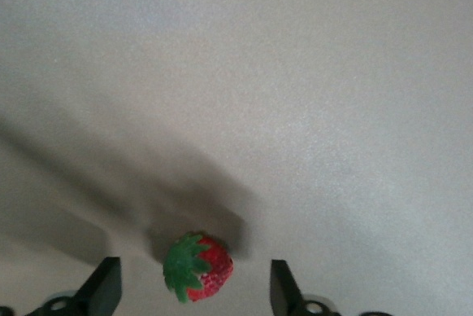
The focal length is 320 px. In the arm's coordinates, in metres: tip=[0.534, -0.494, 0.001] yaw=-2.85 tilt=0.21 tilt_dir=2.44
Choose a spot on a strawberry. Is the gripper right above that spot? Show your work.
Strawberry: pixel (197, 269)
Where the gripper would land: (195, 282)
Gap right in the image ~ 0.000 m
Gap up in the image ~ 0.015 m
Image right, in the arm's axes = (cos(yaw), sin(yaw)) = (cos(-2.85), sin(-2.85)) = (-0.958, -0.287)
Image up, in the arm's axes = (-sin(yaw), cos(yaw)) = (0.287, -0.958)
Move = gap right * image right + gap up * image up = 0.000 * (-0.958, -0.287) + 0.015 * (0.287, -0.958) = (0.004, -0.014) m
New position = tip + move = (0.534, -0.494) + (0.004, -0.014) = (0.538, -0.508) m
Distance to move = sqrt(0.004**2 + (-0.014)**2) = 0.015 m
Lined up (within 0.02 m)? 0.015 < 0.02, so yes
